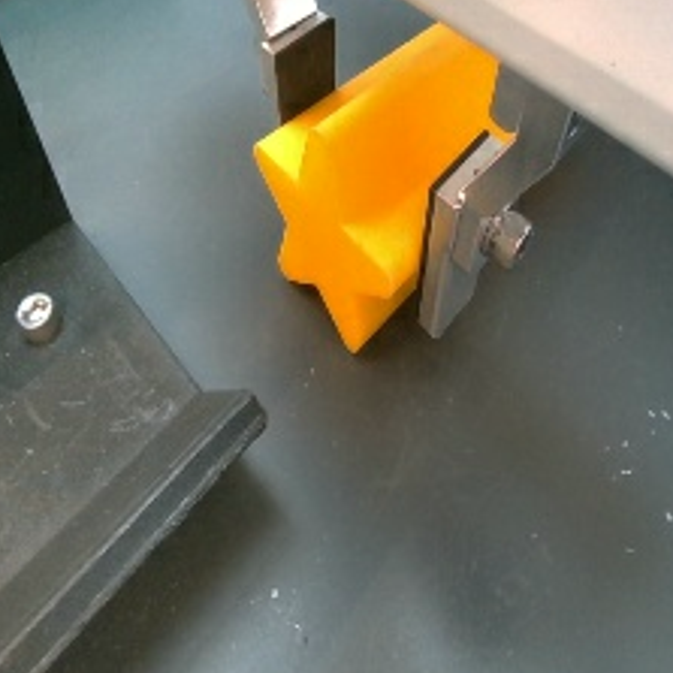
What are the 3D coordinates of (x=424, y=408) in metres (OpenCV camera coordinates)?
(0.026, 0.016, 0.137)

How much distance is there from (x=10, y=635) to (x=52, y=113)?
16.6 centimetres

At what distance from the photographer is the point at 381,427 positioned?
0.440 feet

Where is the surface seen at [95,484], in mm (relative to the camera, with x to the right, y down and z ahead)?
(-59, 27, 117)

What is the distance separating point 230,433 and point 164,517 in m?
0.016

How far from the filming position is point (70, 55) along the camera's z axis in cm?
20.9

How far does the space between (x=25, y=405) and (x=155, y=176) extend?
7.9 centimetres

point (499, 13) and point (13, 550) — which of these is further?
point (13, 550)

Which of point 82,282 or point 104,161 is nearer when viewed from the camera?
point 82,282

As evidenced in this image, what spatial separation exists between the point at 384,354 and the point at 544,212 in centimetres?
8.1

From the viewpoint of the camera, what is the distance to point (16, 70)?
202mm

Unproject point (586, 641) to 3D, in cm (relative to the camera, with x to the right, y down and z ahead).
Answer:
(6.0, 5.5, 11.1)

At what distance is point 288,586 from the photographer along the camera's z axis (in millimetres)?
115

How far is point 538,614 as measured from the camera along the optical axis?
0.114 m

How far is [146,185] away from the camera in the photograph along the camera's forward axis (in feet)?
0.571

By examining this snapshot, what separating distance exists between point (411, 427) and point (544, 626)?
49 millimetres

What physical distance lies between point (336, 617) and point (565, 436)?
0.076 m

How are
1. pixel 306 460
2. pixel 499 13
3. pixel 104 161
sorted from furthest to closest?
pixel 104 161 > pixel 306 460 > pixel 499 13

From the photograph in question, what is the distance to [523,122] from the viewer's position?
0.337 ft

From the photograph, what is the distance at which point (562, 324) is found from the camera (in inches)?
6.00

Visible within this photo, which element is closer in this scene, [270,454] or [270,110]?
[270,454]

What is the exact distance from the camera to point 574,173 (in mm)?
186

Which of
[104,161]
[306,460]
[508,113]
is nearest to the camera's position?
[508,113]
